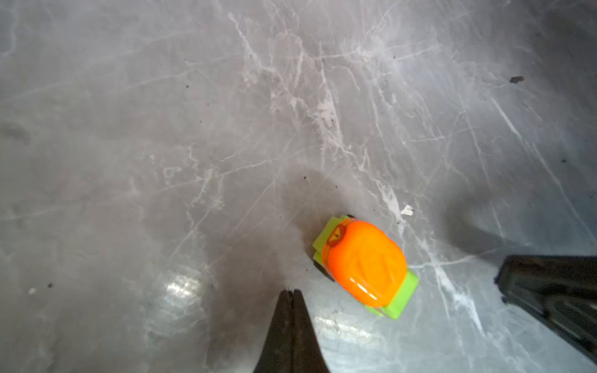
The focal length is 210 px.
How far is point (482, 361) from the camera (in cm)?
12.4
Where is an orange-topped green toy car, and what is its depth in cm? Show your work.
Pixel: (361, 258)
Endpoints: (345, 289), (389, 238)
Size in the image = √((389 - 345)² + (289 - 238)²) = 67 px
Physical size ≈ 2.5 cm
Distance from the camera = focal length × physical size / size in the image = 210 × 2.5 / 67 = 7.8 cm
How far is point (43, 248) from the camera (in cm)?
9.1
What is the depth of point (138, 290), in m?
0.10
